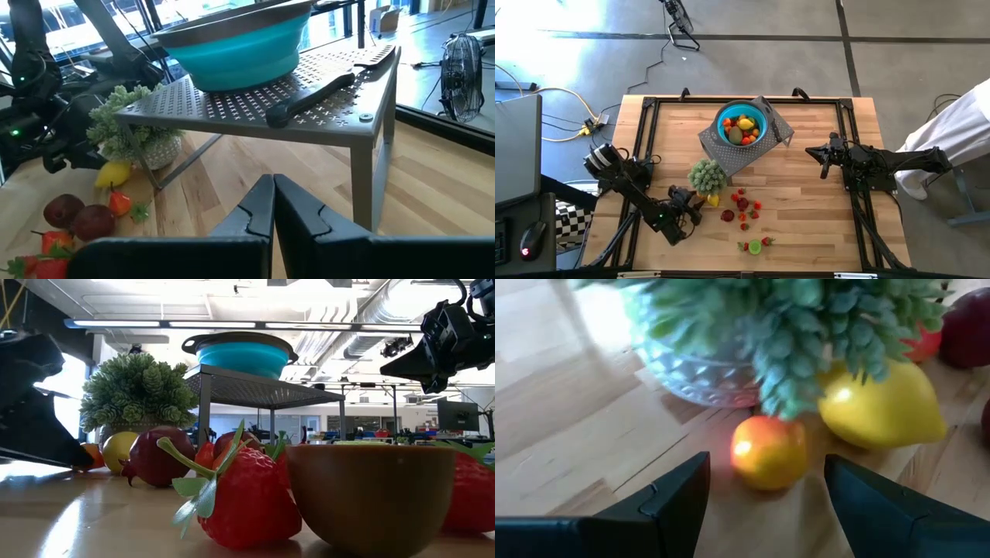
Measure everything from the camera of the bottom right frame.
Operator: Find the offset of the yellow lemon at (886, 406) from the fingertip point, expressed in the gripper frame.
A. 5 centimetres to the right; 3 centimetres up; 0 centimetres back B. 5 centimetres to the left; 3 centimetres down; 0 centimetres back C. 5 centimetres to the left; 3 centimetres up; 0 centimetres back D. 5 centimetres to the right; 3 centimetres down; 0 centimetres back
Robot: A. 5 centimetres to the right; 3 centimetres up; 0 centimetres back
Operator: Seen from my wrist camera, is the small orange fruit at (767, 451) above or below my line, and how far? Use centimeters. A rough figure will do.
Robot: 1 centimetre up.
